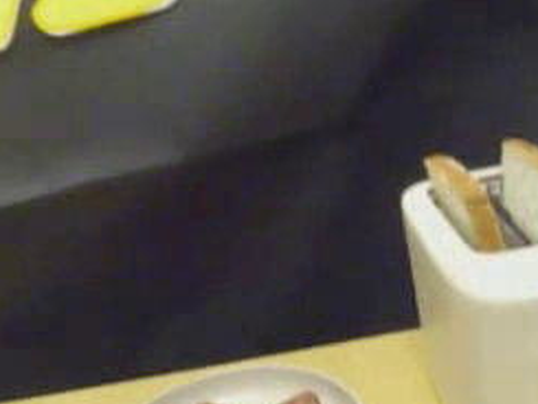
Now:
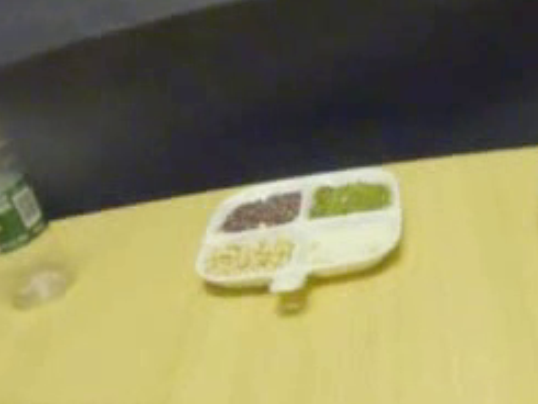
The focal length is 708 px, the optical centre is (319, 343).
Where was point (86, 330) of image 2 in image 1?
out of view
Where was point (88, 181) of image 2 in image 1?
out of view
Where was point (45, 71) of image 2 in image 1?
out of view
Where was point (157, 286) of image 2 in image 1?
out of view
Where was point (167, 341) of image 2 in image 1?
out of view
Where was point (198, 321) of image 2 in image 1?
out of view
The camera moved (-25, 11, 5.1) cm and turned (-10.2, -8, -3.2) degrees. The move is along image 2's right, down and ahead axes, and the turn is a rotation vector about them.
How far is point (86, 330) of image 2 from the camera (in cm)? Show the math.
Same point in image 1: out of view, so can't triangulate
Depth by eye: about 50.6 cm
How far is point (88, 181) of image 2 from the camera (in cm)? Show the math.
Same point in image 1: out of view, so can't triangulate
Depth by eye: about 75.4 cm
